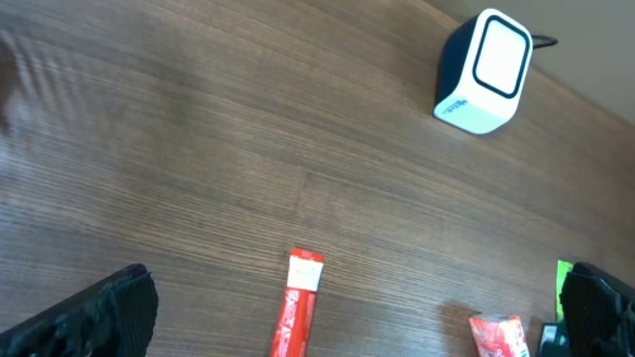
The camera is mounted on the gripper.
distance left right from fingers to the red packet at 291,336? Measure in millimetres. A rough figure will do.
58 mm left

how much further forward from the gripper tips to the red packet at 291,336
Measure in millimetres. A rough figure will do.
~165 mm

How far up or down in the gripper frame must the TCP shift to be aligned with the red packet at 291,336? Measure in millimetres. A rough figure will do.
226 mm down

